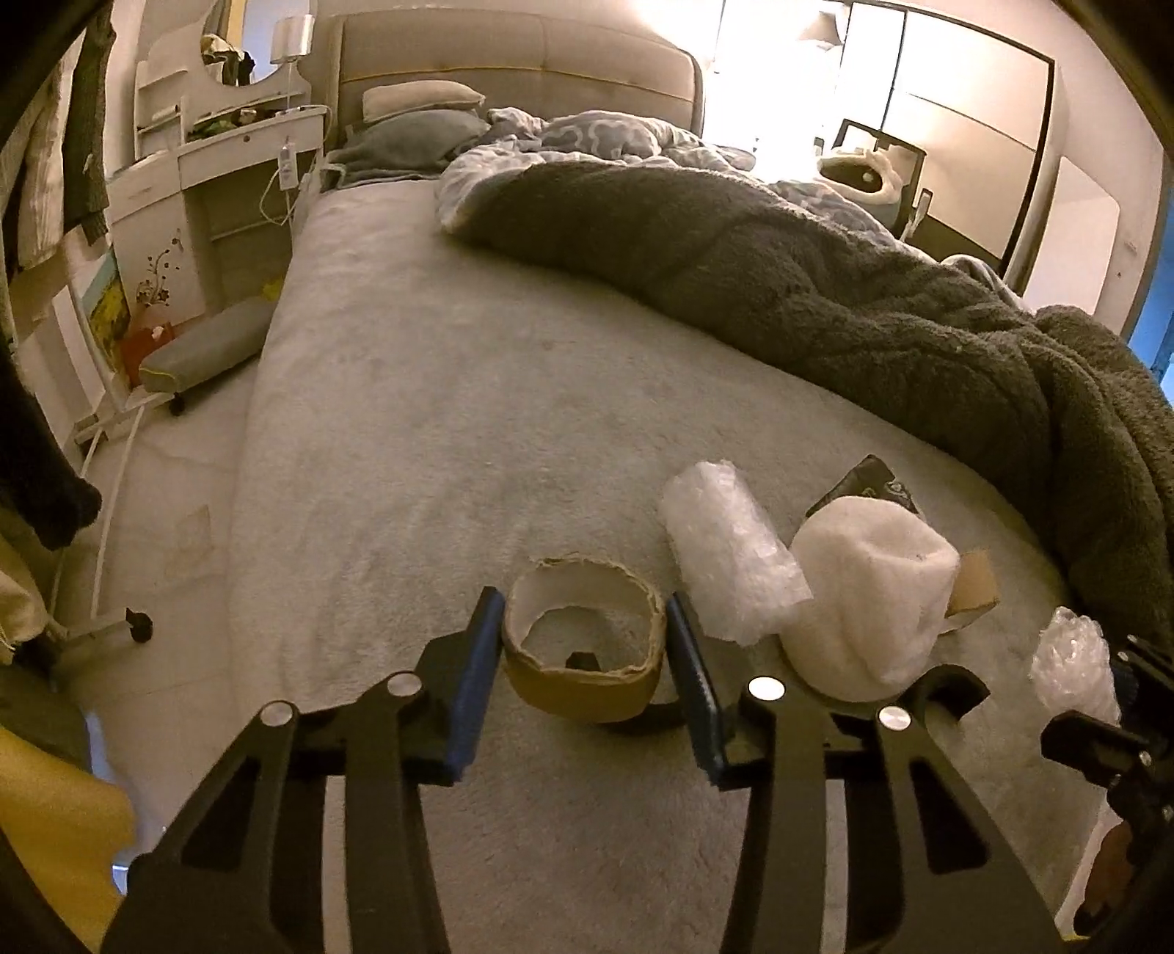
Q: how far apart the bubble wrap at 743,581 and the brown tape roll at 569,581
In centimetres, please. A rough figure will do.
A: 5
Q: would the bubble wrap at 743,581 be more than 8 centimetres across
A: no
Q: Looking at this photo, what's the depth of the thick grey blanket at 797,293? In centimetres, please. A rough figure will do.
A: 27
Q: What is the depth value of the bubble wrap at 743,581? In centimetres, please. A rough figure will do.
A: 13
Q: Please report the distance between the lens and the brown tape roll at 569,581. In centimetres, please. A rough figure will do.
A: 14
